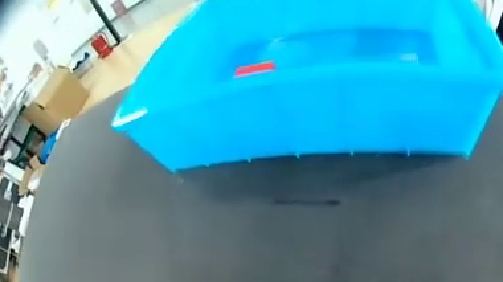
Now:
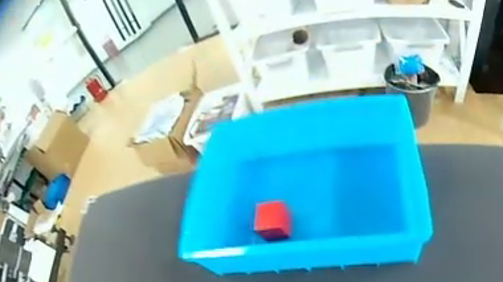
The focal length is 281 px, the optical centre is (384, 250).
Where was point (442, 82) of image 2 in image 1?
hidden
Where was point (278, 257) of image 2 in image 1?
[252, 120]
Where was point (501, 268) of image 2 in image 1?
out of view
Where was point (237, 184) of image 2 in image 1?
[221, 71]
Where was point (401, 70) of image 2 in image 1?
hidden
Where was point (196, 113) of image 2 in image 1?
hidden
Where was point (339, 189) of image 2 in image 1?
[355, 69]
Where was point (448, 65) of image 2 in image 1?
hidden
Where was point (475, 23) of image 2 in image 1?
out of view
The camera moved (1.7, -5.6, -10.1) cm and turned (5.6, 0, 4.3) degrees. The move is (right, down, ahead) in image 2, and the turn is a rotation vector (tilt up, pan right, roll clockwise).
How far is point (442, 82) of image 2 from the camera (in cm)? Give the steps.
In image 1: hidden, so can't triangulate
Estimated depth: about 124.7 cm
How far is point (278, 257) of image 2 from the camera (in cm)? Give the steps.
In image 1: (252, 120)
Lens distortion: too large to triangulate
Estimated depth: about 22.1 cm
